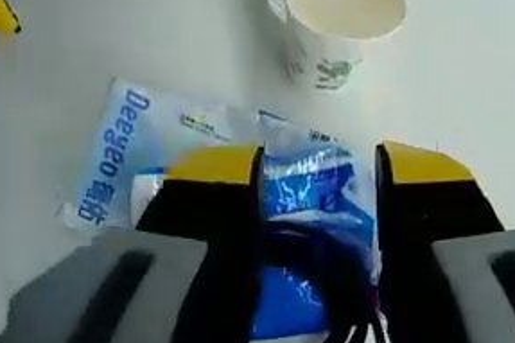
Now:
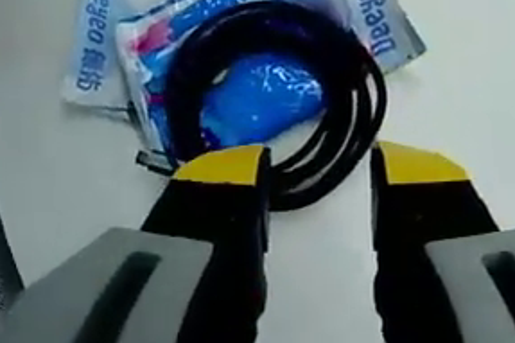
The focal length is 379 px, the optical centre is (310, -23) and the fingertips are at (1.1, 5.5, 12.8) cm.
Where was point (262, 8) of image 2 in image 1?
[301, 232]
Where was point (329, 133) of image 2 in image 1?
out of view
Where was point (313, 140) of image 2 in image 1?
out of view
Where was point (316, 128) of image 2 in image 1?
out of view
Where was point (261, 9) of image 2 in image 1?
[299, 234]
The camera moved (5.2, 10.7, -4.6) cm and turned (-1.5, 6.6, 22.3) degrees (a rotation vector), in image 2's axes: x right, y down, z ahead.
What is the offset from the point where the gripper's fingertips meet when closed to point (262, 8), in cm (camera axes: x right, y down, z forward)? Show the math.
Match in image 1: (301, 232)
Lens distortion: too large to triangulate
Depth by eye ≈ 21.1 cm
Right of the camera = (x - centre x) · depth / focal length = (262 - 310) · 21.1 / 379 = -2.7 cm
Down from the camera = (y - centre y) · depth / focal length = (8 - (-23)) · 21.1 / 379 = 1.7 cm
Offset = (right, down, depth) - fingertips = (-2.7, 1.7, 21.1) - (1.1, 5.5, 12.8) = (-3.8, -3.8, 8.3) cm
Between the fingers? no
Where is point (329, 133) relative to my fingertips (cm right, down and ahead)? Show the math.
Match in image 1: out of view, so can't triangulate
Depth by eye ≈ 16.9 cm
Right of the camera ≈ 0.9 cm
Down from the camera ≈ 7.4 cm
Offset = (right, down, depth) - fingertips = (0.9, 7.4, 16.9) - (1.1, 5.5, 12.8) = (-0.2, 1.9, 4.1) cm
Between the fingers? no
